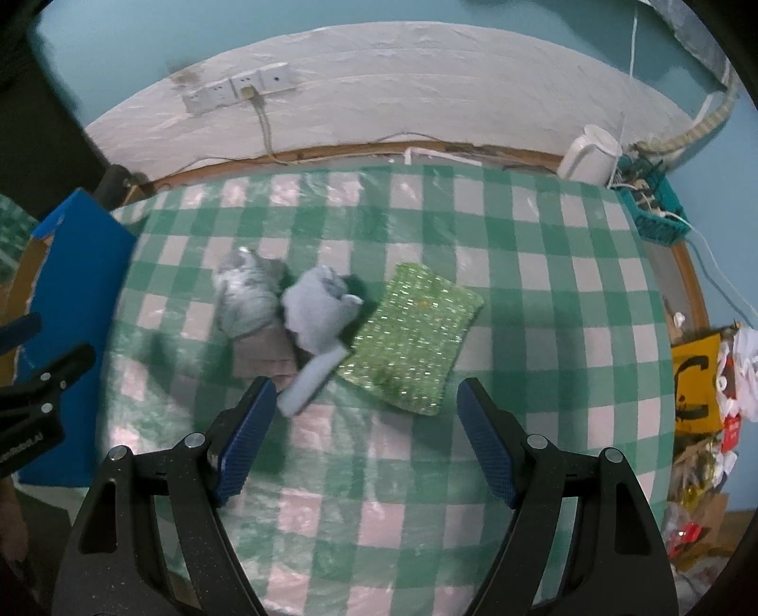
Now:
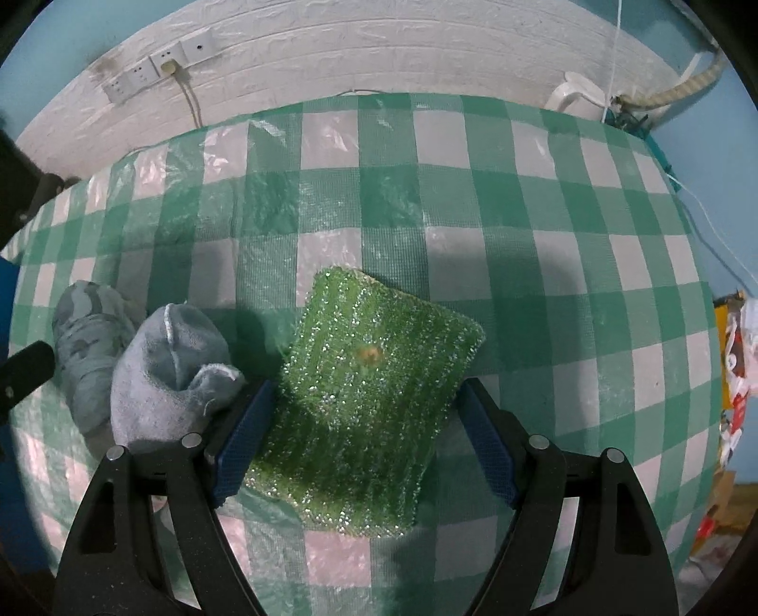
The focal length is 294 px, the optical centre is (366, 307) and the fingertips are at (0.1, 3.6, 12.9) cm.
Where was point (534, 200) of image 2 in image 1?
[521, 235]
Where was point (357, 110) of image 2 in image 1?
[423, 175]
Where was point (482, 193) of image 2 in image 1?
[489, 230]
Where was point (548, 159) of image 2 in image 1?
[534, 210]
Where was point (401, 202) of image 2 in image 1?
[444, 232]
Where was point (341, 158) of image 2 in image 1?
[413, 204]
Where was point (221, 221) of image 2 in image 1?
[340, 229]
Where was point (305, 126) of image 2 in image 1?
[393, 181]
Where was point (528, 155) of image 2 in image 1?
[522, 208]
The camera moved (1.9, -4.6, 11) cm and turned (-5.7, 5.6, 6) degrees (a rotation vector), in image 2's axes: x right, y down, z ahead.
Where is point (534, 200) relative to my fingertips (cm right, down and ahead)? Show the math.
In image 1: (521, 235)
Lens distortion: large, but it has little effect on this depth
Corrected for the turn = (521, 235) rotated by (5.7, -5.6, -6) degrees = (481, 193)
Parallax in x = 481 - 534 = -53 px
Pixels from centre = 481 - 366 = 115 px
Depth = (focal length × move right - pixels from centre × move ahead) / parallax = (294 × 1.9 - 115 × 11) / (-53) = (558.6 - 1265) / (-53) = -706.4 / (-53) = 13.3 cm
Right of the camera ≈ 9.1 cm
Down from the camera ≈ -5.7 cm
From the fingertips = (right, down, depth) - fingertips = (9.1, -5.7, 13.3) - (0.1, 3.6, 12.9) = (9.0, -9.3, 0.4) cm
Between the fingers? no
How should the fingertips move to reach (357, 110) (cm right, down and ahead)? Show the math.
In image 1: (423, 175)
Lens distortion: too large to triangulate
Depth by eye ≈ 13.4 cm
Right of the camera ≈ -0.5 cm
Down from the camera ≈ -10.7 cm
From the fingertips = (right, down, depth) - fingertips = (-0.5, -10.7, 13.4) - (0.1, 3.6, 12.9) = (-0.6, -14.3, 0.5) cm
Between the fingers? no
